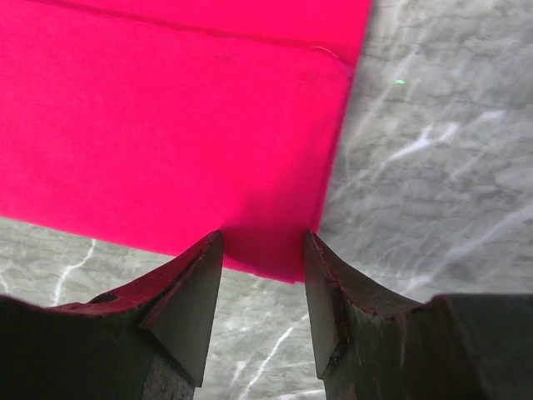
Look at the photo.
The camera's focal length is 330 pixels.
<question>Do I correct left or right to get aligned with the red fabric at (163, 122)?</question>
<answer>left</answer>
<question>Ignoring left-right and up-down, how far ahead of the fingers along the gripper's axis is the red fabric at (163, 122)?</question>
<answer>approx. 3.1 cm</answer>
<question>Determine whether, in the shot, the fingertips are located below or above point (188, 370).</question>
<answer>above</answer>
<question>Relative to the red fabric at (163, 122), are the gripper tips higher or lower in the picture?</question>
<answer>lower</answer>
